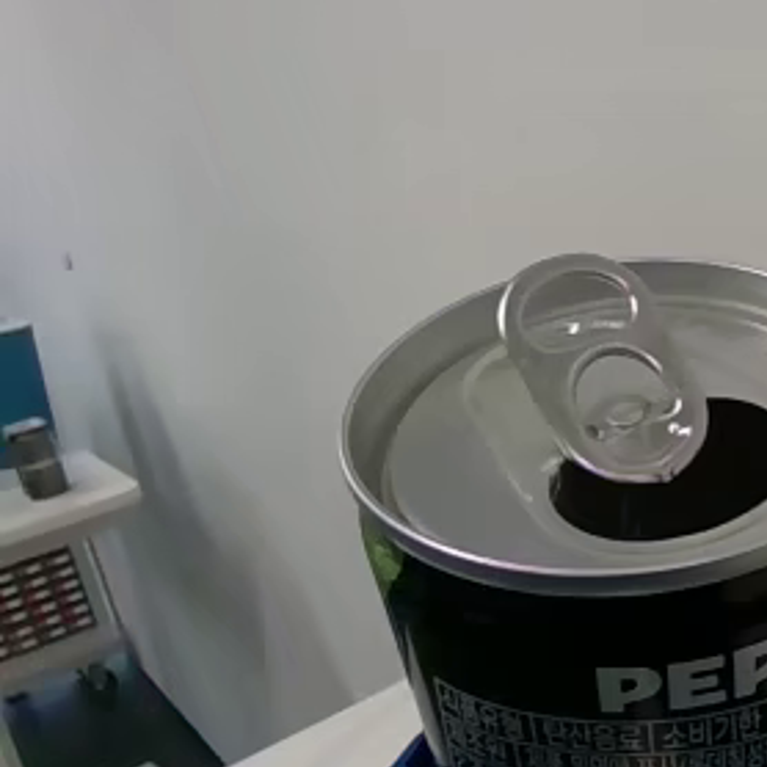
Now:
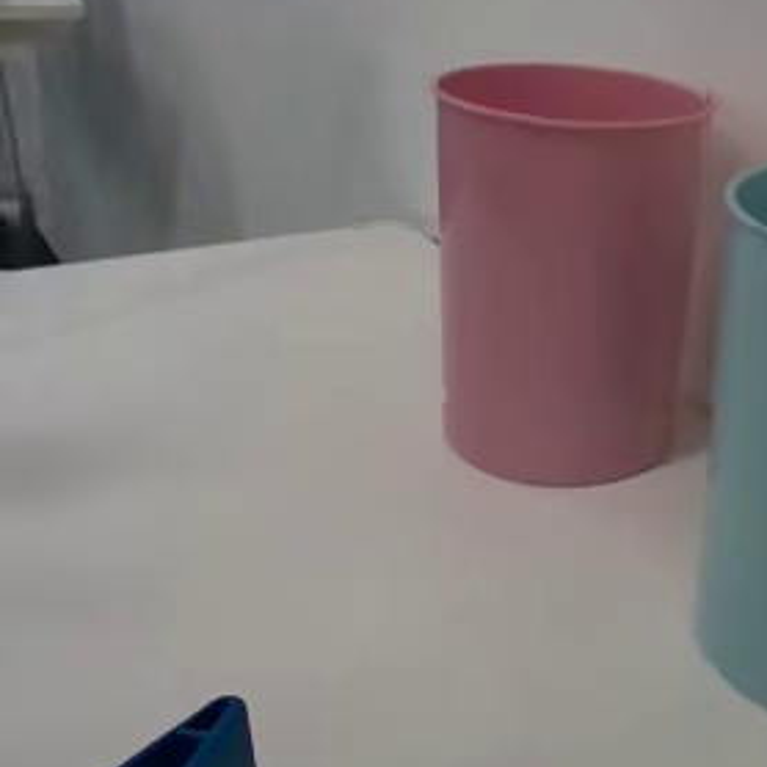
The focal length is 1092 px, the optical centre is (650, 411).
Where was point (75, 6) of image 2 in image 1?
[132, 490]
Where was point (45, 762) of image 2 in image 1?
out of view
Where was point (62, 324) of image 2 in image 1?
out of view
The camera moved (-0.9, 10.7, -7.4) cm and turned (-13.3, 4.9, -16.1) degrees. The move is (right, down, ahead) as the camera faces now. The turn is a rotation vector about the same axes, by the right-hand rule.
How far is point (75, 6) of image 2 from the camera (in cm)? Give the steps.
Match in image 1: (132, 490)
Lens distortion: too large to triangulate
Depth ≈ 147.7 cm
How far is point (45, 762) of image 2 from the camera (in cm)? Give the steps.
Match in image 1: out of view, so can't triangulate
Depth ≈ 43.6 cm
